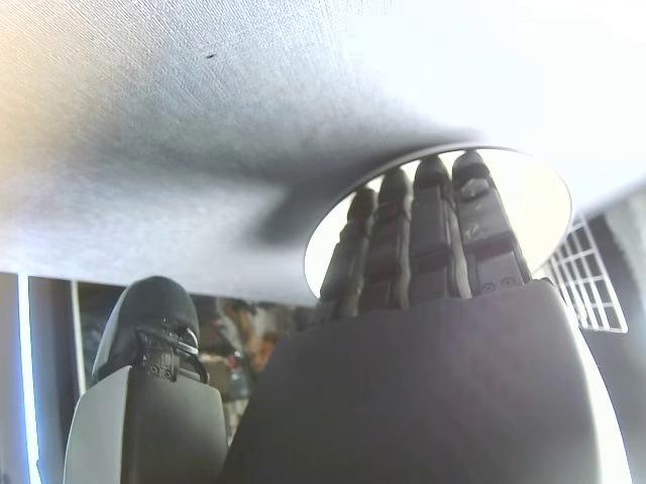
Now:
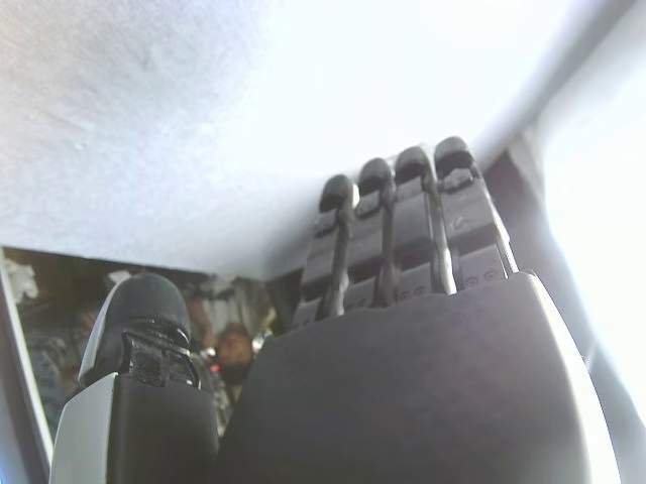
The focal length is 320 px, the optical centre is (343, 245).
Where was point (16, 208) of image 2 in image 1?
[118, 255]
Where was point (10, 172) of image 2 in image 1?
[125, 229]
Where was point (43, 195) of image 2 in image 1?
[148, 246]
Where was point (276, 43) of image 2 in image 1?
[448, 125]
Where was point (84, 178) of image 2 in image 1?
[192, 234]
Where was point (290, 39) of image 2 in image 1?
[465, 122]
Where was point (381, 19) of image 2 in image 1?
[568, 104]
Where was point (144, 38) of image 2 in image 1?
[317, 118]
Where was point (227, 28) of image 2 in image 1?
[408, 110]
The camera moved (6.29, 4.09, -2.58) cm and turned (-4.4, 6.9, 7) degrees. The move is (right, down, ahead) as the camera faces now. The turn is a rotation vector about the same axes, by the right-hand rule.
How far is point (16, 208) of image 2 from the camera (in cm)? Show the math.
Match in image 1: (118, 255)
Lens distortion: too large to triangulate
Depth ≈ 23.0 cm
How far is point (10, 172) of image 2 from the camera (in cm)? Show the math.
Match in image 1: (125, 229)
Lens distortion: too large to triangulate
Depth ≈ 19.3 cm
